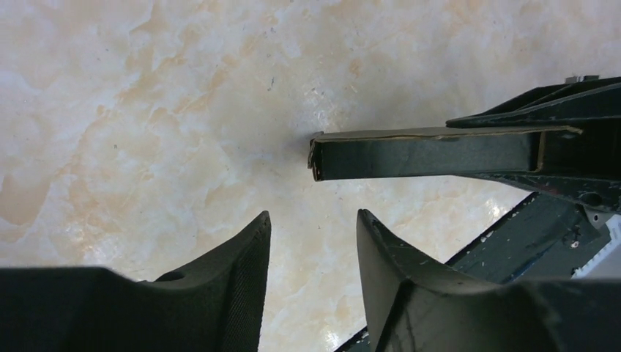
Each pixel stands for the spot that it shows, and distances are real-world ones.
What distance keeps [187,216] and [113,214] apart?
49 mm

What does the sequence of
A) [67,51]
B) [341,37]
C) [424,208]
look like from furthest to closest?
[424,208]
[341,37]
[67,51]

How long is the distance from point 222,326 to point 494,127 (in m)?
0.189

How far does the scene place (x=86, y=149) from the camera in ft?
0.702

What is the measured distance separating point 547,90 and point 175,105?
10.40 inches

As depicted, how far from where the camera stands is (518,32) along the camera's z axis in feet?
1.040

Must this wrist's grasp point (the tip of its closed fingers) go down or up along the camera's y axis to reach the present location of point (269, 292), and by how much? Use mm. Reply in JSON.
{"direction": "down", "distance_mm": 78}

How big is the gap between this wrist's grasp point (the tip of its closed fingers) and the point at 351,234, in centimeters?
13.9

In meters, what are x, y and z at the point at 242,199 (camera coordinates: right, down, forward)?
(-0.057, 0.019, 0.249)

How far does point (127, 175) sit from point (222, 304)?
199mm

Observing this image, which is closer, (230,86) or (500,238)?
(230,86)

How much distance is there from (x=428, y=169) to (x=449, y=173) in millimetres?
14

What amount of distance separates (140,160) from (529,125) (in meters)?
0.254

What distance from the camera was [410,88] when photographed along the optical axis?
0.285m

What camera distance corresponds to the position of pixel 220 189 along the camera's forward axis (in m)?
0.243

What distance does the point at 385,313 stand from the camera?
0.081 metres

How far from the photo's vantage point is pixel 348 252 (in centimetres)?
28.1

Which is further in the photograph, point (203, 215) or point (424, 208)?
point (424, 208)

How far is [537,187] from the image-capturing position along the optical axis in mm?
186

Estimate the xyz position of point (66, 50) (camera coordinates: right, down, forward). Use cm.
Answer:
(-16.4, -8.3, 20.5)

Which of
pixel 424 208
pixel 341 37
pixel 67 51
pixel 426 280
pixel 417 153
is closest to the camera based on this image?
pixel 426 280

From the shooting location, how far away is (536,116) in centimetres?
18.2

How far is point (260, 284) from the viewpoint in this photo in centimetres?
10.4

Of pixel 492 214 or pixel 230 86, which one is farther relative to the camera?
pixel 492 214

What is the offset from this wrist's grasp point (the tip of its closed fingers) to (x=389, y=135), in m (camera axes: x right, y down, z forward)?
(0.043, -0.043, 0.033)

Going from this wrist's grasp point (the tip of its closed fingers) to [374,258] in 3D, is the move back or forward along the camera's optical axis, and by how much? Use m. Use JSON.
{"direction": "back", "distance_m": 0.051}

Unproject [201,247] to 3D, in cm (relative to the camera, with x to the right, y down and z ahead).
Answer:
(-8.8, 5.5, 24.3)
